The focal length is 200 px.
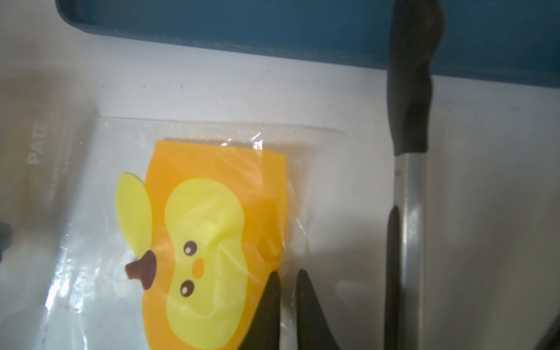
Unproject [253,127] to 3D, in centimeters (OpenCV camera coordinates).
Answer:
(-1.8, -2.4, 11.2)

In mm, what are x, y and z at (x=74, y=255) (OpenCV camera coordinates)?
(-134, 49, 124)

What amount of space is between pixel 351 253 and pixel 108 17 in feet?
0.71

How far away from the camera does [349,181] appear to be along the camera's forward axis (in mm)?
100

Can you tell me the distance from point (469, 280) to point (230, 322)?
112mm

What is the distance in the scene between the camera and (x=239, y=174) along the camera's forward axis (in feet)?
0.34

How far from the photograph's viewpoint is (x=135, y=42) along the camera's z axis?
0.450 ft

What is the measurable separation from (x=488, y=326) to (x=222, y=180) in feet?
0.44

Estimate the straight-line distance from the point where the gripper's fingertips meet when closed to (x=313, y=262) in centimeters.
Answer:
1.7

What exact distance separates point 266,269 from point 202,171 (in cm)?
6.0

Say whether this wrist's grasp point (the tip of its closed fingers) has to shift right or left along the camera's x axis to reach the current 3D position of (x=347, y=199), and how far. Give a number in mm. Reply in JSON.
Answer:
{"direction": "right", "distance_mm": 31}

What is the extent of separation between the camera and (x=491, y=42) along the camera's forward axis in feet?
0.30

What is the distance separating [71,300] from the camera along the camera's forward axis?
121 millimetres

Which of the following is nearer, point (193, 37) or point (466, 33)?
point (466, 33)

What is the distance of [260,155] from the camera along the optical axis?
10.4 centimetres

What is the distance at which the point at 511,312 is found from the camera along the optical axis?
81mm

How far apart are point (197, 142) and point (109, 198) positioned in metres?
0.07

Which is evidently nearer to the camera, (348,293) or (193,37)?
(348,293)

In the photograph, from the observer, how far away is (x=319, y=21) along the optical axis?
0.11 meters

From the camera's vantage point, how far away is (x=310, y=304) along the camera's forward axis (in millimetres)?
74

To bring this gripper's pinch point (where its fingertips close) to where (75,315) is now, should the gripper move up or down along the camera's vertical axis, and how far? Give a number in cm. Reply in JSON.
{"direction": "down", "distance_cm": 3.1}

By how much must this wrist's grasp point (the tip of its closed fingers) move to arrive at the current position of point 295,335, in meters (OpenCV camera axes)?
(0.005, 0.024, 0.001)

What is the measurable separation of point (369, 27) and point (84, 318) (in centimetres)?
22.6

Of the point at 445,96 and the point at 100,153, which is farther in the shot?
the point at 100,153

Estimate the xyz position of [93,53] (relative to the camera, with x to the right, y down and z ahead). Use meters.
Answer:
(-0.141, -0.081, 0.144)
